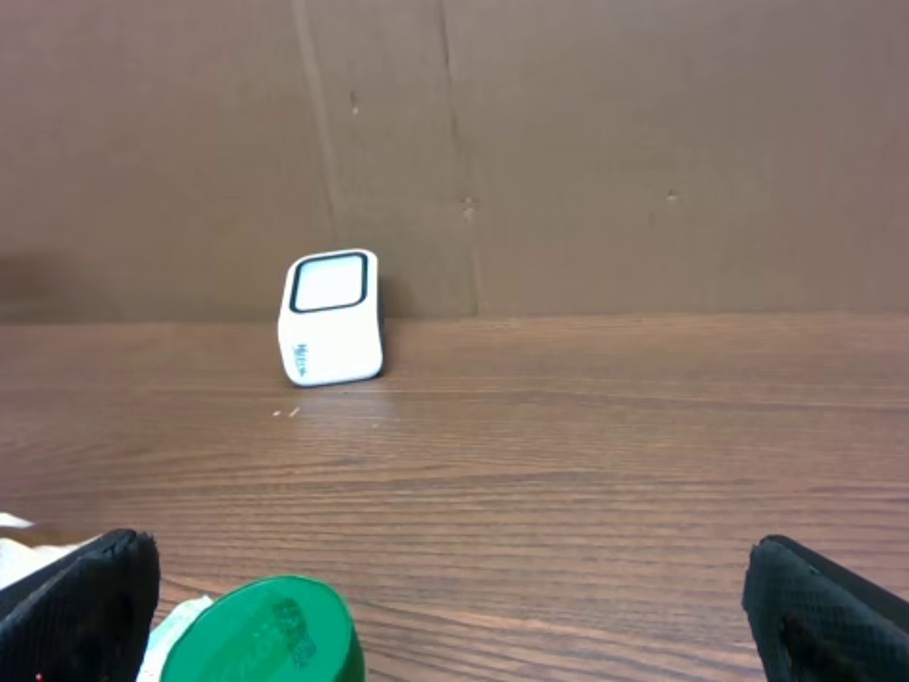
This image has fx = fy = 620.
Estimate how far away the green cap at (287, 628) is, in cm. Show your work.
Real size ≈ 6.2 cm
Edge pixels: (188, 628), (355, 628)
Apparent size = 355 − 188 = 167 px
Depth = focal length × real size / apparent size = 620 × 6.2 / 167 = 23.0 cm
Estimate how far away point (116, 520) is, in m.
0.42
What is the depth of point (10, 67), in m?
0.70
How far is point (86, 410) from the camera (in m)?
0.57
